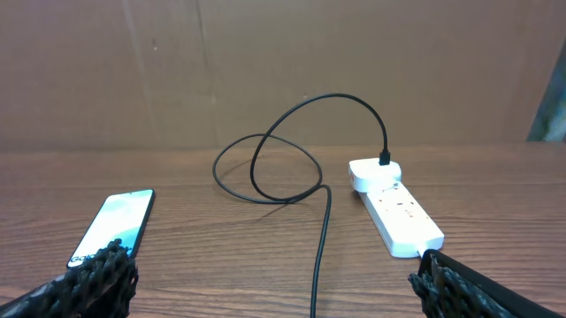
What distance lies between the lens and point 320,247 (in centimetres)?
34.1

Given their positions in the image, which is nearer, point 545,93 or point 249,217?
point 249,217

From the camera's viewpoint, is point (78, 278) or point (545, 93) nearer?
point (78, 278)

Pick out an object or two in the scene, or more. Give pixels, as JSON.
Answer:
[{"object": "charger", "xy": [324, 230]}]

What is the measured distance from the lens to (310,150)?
2.000ft

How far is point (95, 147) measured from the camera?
0.677 metres

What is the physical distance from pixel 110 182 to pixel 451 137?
0.690 m

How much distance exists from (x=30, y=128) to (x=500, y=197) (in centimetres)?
95.7

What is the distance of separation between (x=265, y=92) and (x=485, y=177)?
1.402ft

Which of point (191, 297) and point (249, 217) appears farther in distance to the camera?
point (249, 217)

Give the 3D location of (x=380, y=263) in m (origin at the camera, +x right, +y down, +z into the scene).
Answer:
(0.114, 0.121, 0.325)

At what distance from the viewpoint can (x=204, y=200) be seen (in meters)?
0.457

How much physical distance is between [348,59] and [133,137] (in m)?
0.501

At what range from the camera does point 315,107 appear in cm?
59.9

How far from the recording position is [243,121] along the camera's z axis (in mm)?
622

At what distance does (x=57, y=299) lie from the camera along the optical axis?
0.062m

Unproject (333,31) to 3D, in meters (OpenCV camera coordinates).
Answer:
(0.099, -0.235, 0.532)

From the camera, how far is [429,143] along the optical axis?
2.008 feet
